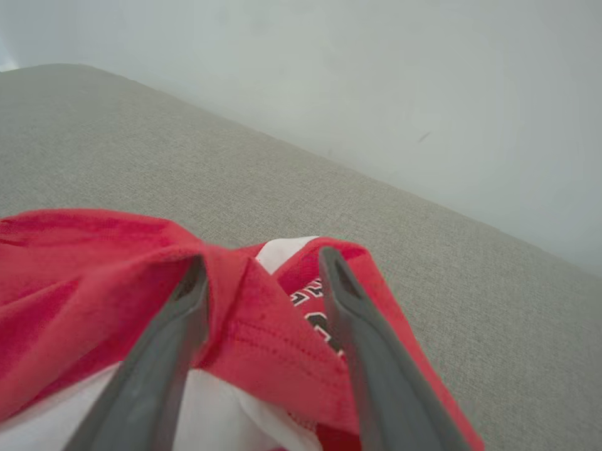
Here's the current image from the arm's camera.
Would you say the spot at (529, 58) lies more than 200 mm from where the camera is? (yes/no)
Yes
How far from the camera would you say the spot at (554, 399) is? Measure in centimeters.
Approximately 16.9 cm.
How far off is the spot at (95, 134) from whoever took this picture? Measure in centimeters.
About 29.2 cm.
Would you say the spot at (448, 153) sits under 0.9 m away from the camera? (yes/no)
Yes
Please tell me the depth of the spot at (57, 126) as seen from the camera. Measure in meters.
About 0.293 m.
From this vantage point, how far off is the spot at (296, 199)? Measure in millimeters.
Maybe 270 mm.
